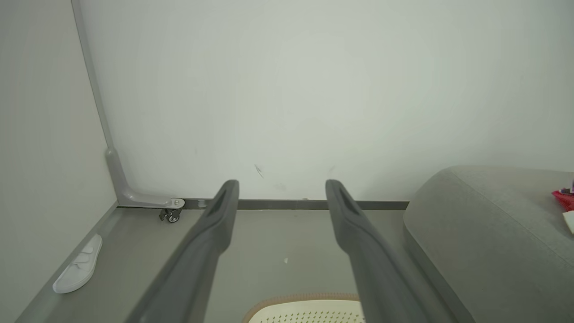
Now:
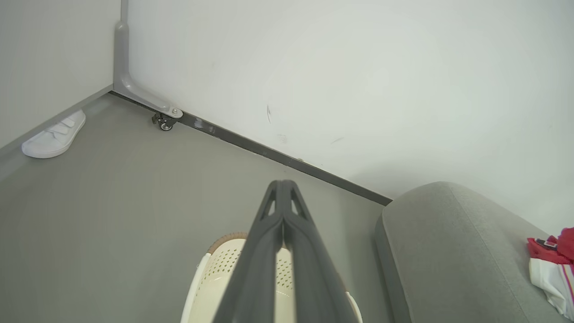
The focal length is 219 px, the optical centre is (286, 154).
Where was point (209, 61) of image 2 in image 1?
[190, 148]
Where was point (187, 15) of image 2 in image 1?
[159, 120]
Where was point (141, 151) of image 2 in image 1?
[157, 251]
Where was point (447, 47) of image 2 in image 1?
[386, 52]
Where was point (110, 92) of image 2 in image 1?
[117, 207]
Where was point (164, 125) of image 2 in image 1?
[171, 218]
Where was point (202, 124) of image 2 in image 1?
[205, 202]
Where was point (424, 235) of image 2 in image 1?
[451, 230]
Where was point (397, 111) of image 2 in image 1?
[372, 121]
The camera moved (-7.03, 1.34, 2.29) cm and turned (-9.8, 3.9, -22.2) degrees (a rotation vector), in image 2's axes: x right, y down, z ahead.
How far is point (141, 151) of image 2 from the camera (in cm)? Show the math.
In image 1: (157, 251)
Lens distortion: small
Without the rotation = (157, 251) rotated by (9.8, -3.9, 22.2) degrees = (121, 156)
Parallax in x = 121 - 141 = -20 px
Pixels from centre = 121 - 286 = -165 px
Depth = (focal length * move right - pixels from centre * move ahead) / parallax = (219 * (-7.03) - (-165) * 2.29) / (-20) = (-1539.57 - (-377.85)) / (-20) = -1161.72 / (-20) = 58.1 cm
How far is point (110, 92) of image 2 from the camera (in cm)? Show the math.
In image 1: (117, 207)
Lens distortion: too large to triangulate
Depth by eye ≈ 64.5 cm
